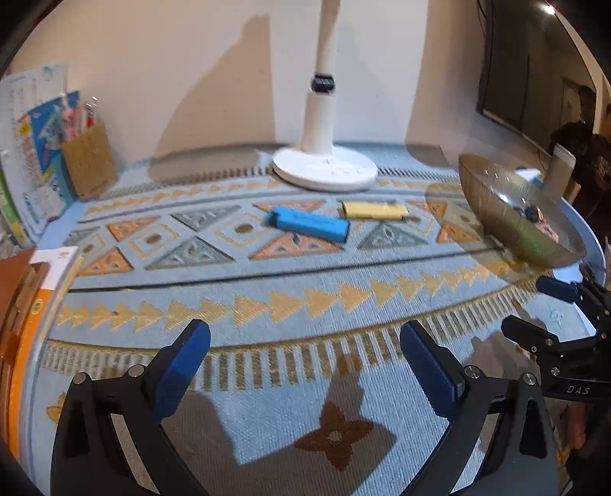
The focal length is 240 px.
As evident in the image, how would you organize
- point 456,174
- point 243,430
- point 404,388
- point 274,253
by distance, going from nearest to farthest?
1. point 243,430
2. point 404,388
3. point 274,253
4. point 456,174

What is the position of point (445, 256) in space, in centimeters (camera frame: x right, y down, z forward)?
(15.2, 0.1, 21.7)

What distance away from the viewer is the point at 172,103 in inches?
11.77

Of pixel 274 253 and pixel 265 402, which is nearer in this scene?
pixel 265 402

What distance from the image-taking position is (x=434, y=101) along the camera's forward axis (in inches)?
14.11

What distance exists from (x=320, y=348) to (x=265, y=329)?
3.9cm

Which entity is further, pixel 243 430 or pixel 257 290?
pixel 257 290

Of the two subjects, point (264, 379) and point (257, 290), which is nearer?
point (264, 379)

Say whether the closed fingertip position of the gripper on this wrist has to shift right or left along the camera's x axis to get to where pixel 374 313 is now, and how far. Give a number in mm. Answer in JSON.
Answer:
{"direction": "right", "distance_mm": 53}

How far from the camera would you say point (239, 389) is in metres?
0.119

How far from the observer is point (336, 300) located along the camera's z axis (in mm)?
172

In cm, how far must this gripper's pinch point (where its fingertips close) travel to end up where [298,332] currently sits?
2.7

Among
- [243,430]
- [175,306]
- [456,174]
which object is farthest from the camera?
[456,174]

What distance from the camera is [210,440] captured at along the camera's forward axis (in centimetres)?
9.3

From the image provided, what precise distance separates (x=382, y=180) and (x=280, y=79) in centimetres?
24.2

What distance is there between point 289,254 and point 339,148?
0.262 meters

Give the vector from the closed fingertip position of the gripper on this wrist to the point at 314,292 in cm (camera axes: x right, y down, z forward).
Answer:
(0.9, -0.6, 4.7)

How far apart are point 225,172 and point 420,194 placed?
0.295 metres

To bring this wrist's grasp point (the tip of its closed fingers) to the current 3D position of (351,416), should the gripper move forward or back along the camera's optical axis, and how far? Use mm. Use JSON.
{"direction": "back", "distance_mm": 20}

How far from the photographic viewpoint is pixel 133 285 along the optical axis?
165 mm

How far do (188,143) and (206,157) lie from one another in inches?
2.00

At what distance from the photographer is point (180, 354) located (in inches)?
3.04

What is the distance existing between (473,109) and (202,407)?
68.9 centimetres

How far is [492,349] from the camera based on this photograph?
13.6cm

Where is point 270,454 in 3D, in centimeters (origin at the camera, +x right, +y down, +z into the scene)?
(-1.7, 10.7, 9.1)

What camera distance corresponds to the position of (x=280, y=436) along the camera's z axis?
10.0 cm

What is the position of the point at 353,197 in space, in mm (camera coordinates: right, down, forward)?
(65, -73, 287)
